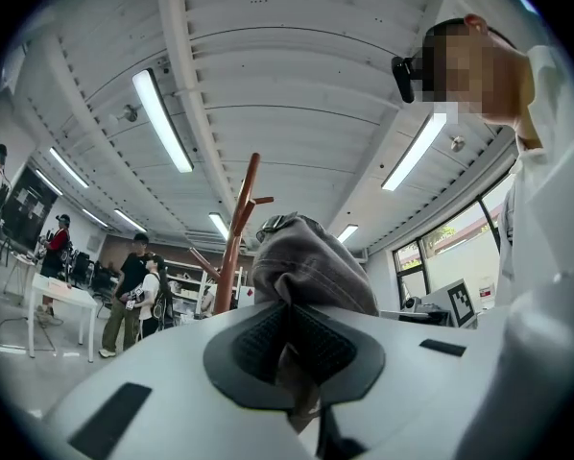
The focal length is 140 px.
Question: Given the spot at pixel column 331, row 213 and the spot at pixel column 366, row 254, return the one closer to the camera.
Answer: spot at pixel column 331, row 213

Question: how far away is the spot at pixel column 175, row 191 from the camera in this shot
Measure in meters. Just the number.
Answer: 2.43

Question: How much distance separates the camera from the spot at pixel column 362, row 258 in meters? Just the number.
Answer: 4.65

Question: camera to the spot at pixel column 257, row 202 distance pls
Measure in meters. Just the number.
Answer: 0.42

Question: how far the spot at pixel column 203, row 187 from the spot at pixel column 175, row 191
Measure in meters. Just the number.
Answer: 0.73

Question: Tell me how far into the scene the spot at pixel column 203, row 187 sits, measured from the camera. Measure in meters. Just the number.
Answer: 2.34

